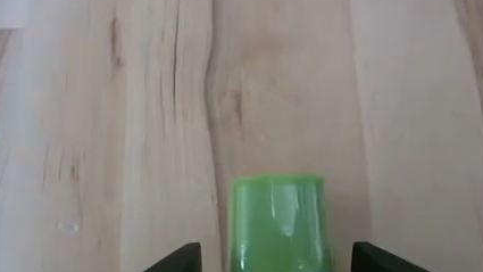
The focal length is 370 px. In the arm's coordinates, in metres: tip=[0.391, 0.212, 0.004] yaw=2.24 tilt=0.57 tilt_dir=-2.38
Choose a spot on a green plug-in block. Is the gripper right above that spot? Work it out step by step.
Green plug-in block: at (275, 239)
Spot straight below the gripper: (280, 255)
Offset right in the image ≈ -0.002 m
Offset up in the image ≈ 0.004 m
Image right, in the arm's axes = (cos(yaw), sin(yaw)) = (cos(2.24), sin(2.24)) = (-0.620, 0.784)
Image up, in the arm's axes = (-sin(yaw), cos(yaw)) = (-0.784, -0.620)
Move = offset right × image right + offset up × image up = -0.002 × (-0.620, 0.784) + 0.004 × (-0.784, -0.620) = (-0.002, -0.004) m
Goal = tip + move = (0.391, 0.212) + (-0.002, -0.004) = (0.389, 0.208) m
Distance to move = √((-0.002)² + (-0.004)²) = 0.004 m
Lined up (within 0.02 m)? 0.004 < 0.02, so yes
